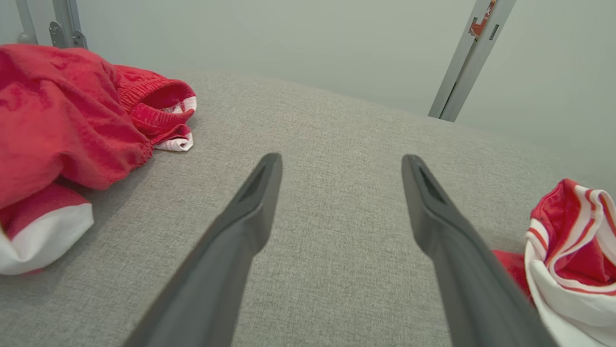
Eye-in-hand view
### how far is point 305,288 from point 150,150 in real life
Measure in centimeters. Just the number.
17.3

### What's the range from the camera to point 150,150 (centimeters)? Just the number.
26.2

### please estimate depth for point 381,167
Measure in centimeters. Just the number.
31.3

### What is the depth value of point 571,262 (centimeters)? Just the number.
20.0

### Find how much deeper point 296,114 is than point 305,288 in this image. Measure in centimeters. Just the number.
17.2

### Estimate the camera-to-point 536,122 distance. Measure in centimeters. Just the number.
72.0

